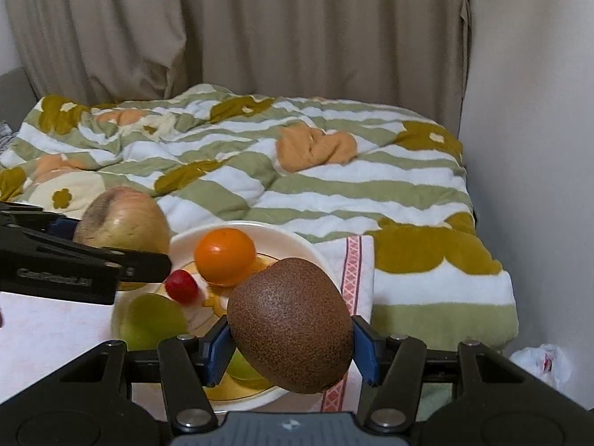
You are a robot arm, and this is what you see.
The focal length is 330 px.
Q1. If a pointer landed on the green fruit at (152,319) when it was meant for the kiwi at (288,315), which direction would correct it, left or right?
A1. right

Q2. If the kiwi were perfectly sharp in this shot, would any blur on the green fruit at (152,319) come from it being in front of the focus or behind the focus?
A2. behind the focus

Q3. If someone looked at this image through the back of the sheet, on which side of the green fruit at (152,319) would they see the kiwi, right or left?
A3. left

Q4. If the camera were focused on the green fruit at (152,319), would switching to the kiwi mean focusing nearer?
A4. yes

